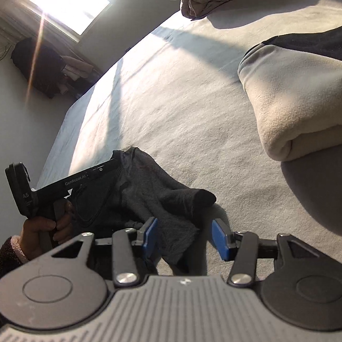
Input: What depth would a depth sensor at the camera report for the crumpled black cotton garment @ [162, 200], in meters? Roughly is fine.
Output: 0.2
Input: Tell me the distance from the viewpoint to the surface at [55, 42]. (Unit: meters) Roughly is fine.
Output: 1.8
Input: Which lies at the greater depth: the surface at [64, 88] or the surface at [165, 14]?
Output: surface at [64, 88]
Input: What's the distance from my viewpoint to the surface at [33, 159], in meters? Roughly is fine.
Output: 1.8
